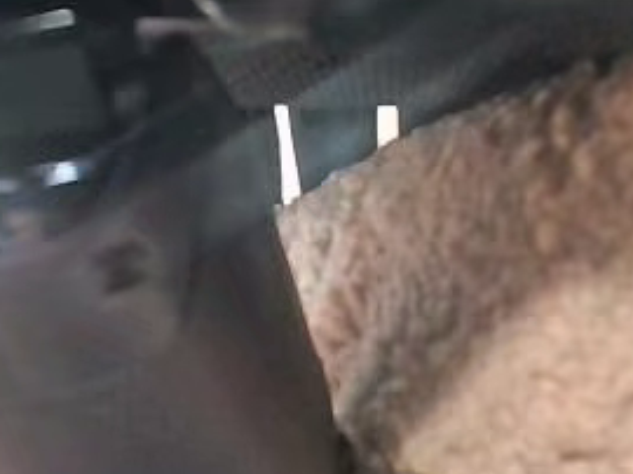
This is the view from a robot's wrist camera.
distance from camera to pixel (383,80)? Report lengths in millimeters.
Roughly 67 millimeters.
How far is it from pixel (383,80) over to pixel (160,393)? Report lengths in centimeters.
Roughly 3.5 centimeters.
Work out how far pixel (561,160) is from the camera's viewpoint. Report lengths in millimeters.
Roughly 68 millimeters.
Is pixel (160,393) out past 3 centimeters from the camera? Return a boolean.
True
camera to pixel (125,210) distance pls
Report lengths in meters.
Roughly 0.054 meters.
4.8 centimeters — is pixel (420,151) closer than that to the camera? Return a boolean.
False
